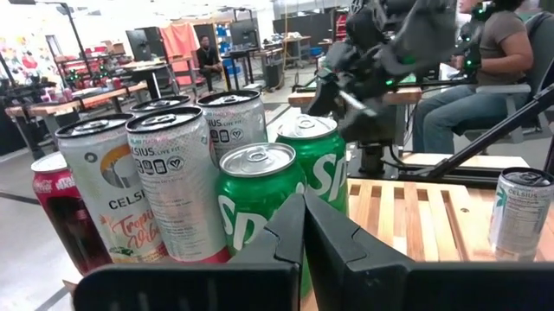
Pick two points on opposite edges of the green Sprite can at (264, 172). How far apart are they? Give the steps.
Actual span: about 6.6 cm
Edge pixels: (222, 212), (291, 147)
Span in the image = sqrt((291 - 222)^2 + (212 - 147)^2) = 95 px
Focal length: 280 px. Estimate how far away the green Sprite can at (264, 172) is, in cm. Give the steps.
Depth = focal length * actual span / span in the image = 280 * 6.6 / 95 = 19.5 cm
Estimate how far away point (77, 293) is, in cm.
3.6
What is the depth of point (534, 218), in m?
0.367
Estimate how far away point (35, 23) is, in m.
3.500
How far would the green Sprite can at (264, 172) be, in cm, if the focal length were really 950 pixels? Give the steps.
Depth = focal length * actual span / span in the image = 950 * 6.6 / 95 = 66.0 cm
